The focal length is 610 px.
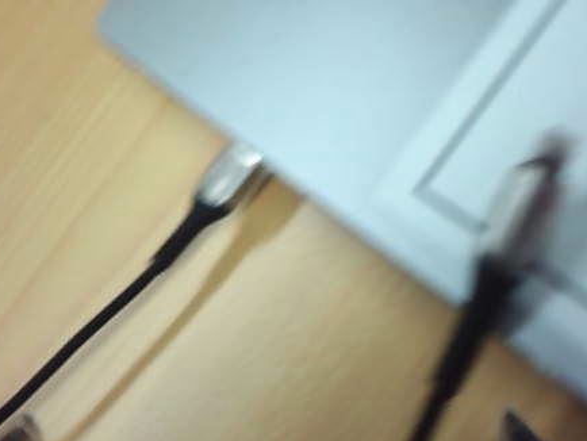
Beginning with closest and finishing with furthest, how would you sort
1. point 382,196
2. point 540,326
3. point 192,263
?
1. point 540,326
2. point 382,196
3. point 192,263

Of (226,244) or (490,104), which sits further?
(226,244)

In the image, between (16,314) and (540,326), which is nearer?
(540,326)

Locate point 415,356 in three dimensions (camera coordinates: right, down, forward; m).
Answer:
(0.027, 0.030, 0.137)

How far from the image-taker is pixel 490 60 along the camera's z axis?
12.7 cm

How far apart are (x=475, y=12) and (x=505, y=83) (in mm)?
20

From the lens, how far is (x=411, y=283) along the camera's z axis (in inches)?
5.62

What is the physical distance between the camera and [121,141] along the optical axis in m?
0.216

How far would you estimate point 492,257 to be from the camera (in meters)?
0.105

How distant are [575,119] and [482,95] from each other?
0.064 feet

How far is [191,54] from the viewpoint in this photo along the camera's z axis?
0.582 ft

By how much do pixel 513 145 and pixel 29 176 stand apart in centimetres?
18.6

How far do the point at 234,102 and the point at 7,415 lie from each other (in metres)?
0.114

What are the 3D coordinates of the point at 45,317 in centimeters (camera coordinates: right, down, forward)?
(-8.0, 3.1, 20.5)

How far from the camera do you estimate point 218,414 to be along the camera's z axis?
0.521ft

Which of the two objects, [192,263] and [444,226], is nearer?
[444,226]

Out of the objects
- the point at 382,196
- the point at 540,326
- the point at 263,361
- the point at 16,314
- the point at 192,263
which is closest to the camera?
the point at 540,326

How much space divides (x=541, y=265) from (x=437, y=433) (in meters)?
0.044

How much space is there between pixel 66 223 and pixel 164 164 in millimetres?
43

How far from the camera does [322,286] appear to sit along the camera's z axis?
155mm

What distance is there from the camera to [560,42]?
0.395ft

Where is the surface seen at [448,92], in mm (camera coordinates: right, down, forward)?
(33, -27, 130)

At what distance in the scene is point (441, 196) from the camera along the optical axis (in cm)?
12.3
